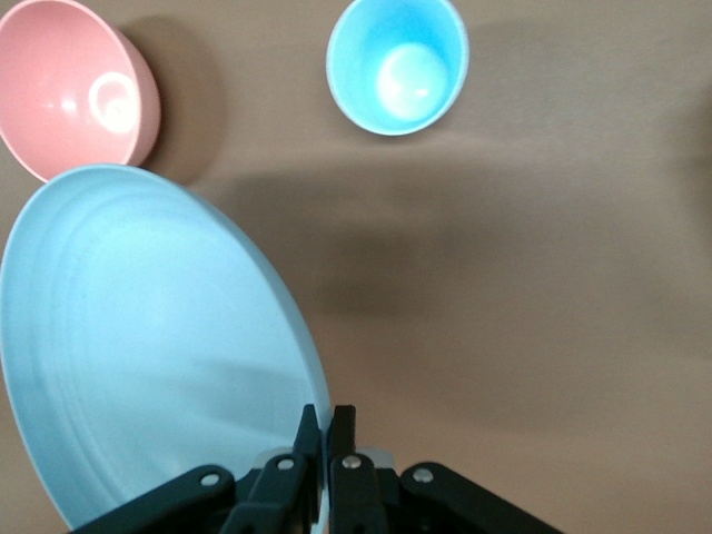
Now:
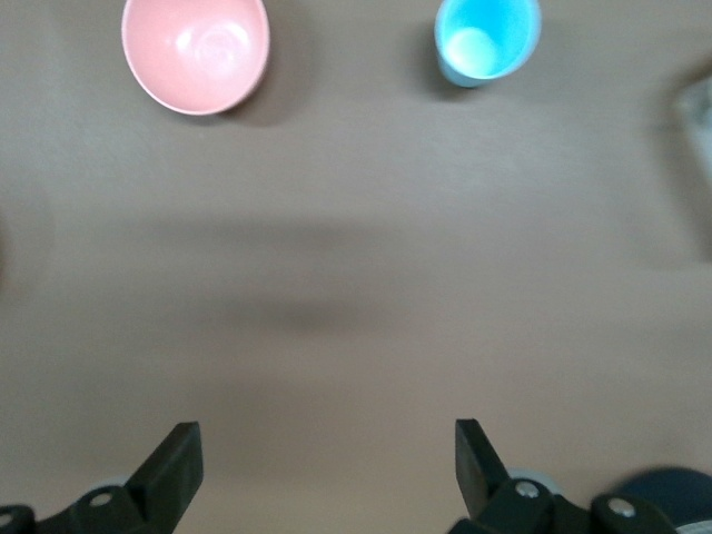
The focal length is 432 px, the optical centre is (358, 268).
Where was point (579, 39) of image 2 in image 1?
[560, 45]
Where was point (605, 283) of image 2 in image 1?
[612, 371]
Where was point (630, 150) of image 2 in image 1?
[642, 196]
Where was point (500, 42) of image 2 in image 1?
[444, 59]
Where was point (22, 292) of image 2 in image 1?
out of view
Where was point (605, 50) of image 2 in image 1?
[600, 57]
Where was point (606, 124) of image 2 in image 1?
[606, 161]
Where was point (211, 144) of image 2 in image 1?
hidden
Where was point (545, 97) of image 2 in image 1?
[516, 129]
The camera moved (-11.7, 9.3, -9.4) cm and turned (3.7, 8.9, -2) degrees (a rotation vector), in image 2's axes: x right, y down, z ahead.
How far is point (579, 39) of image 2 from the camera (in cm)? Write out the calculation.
In image 1: (560, 45)
Lens distortion: small
Corrected for the turn = (560, 45) rotated by (-3.7, -8.9, 2) degrees = (485, 96)
Shift in x = 485 - 579 = -94 px
Pixels from centre = 485 - 358 = 127 px
Depth = (focal length * move right - pixels from centre * move ahead) / shift = (432 * (-11.7) - 127 * (-9.4)) / (-94) = (-5054.4 - (-1193.8)) / (-94) = -3860.6 / (-94) = 41.1 cm
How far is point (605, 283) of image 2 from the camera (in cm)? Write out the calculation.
In image 1: (612, 371)
Lens distortion: small
Corrected for the turn = (612, 371) rotated by (-3.7, -8.9, 2) degrees = (528, 400)
Shift in y = 400 - 283 = 117 px
Pixels from centre = 400 - 268 = 132 px
Depth = (focal length * move down - pixels from centre * move ahead) / shift = (432 * 9.3 - 132 * (-9.4)) / 117 = (4017.6 - (-1240.8)) / 117 = 5258.4 / 117 = 44.9 cm
